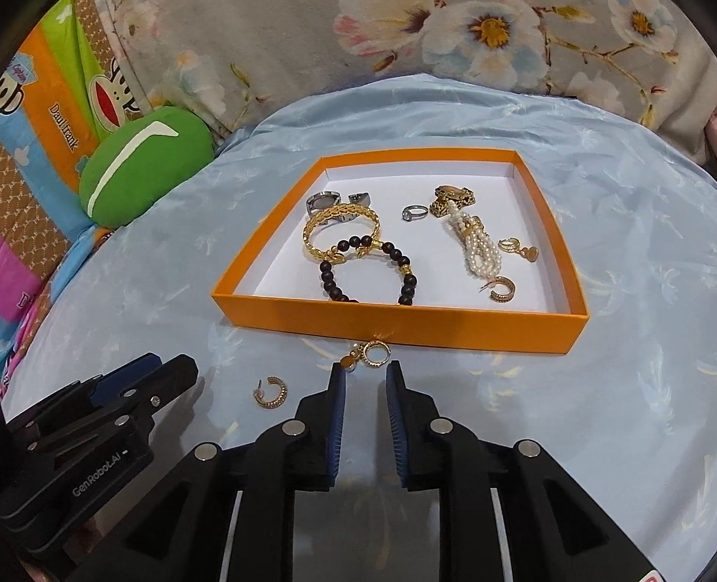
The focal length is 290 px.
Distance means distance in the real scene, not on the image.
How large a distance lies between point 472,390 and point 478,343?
0.077 feet

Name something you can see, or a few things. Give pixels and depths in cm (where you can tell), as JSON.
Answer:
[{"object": "gold bracelet", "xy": [342, 224]}, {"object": "gold drop earring", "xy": [370, 354], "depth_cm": 14.9}, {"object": "orange tray", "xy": [400, 322], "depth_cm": 13.4}, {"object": "gold hoop earring", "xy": [271, 392]}, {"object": "black bead bracelet", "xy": [367, 268]}]

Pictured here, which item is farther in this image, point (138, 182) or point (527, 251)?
point (138, 182)

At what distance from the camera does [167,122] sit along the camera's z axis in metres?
0.473

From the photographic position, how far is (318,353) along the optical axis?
156mm

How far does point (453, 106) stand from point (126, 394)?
1.548 ft

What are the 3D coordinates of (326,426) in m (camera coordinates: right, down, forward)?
(-0.010, 0.041, 0.079)

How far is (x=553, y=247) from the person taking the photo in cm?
14.7

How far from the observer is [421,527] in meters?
0.084

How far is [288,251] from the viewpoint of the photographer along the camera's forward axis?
0.755 ft

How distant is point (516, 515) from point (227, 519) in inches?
2.93

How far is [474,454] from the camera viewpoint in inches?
2.43

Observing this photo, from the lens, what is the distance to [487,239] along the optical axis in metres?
0.176

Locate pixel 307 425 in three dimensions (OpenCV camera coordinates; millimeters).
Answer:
(-16, 41, 80)

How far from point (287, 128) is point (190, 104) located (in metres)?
0.308

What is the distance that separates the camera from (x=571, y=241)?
0.570 ft

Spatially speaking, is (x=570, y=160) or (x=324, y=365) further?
(x=570, y=160)

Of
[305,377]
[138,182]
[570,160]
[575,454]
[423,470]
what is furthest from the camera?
[138,182]
